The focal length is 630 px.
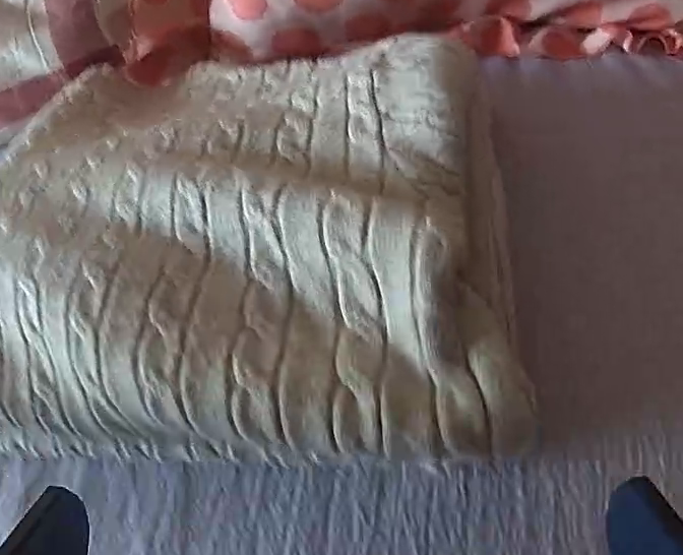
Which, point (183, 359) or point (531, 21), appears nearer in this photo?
point (183, 359)

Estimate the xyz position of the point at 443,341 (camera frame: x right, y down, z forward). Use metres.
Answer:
(0.025, 0.016, 0.154)

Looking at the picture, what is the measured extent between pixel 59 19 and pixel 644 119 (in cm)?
34.5

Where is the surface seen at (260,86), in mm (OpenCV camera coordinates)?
(-39, -93, 294)

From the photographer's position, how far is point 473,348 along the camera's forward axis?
15.5 centimetres

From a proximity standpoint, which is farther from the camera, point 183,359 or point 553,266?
point 553,266

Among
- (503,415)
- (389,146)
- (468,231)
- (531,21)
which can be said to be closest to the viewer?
(503,415)

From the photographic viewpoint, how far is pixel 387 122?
0.218 metres

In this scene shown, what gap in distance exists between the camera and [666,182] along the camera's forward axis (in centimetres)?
24.9

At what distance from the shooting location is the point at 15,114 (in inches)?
15.22

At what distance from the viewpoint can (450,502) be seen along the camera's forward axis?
0.591 feet

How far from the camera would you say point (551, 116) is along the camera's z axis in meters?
0.299

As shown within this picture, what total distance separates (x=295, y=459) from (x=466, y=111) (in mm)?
134

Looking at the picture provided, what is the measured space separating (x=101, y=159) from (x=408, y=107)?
0.132 m

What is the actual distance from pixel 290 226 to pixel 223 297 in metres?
0.029

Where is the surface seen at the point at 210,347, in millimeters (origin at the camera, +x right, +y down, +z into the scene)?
(-37, 19, 173)

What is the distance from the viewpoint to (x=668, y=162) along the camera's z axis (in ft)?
0.844

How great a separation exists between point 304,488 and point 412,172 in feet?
0.354

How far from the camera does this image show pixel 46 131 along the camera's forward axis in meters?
0.294

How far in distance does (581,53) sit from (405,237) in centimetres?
25.2

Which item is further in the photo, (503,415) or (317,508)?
(317,508)

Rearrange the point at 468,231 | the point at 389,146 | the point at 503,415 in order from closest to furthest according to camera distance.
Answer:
the point at 503,415, the point at 468,231, the point at 389,146

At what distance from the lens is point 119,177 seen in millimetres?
235
